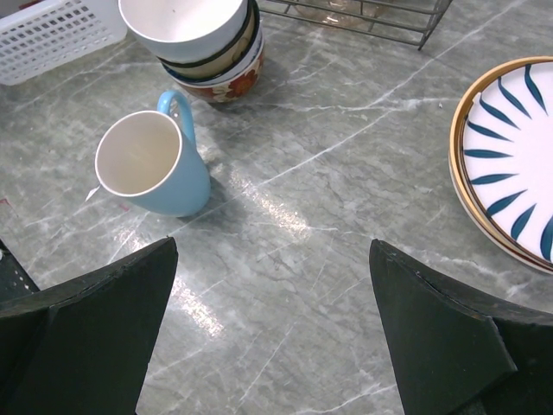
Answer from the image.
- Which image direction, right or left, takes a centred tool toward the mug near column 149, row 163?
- left
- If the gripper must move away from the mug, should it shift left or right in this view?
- right
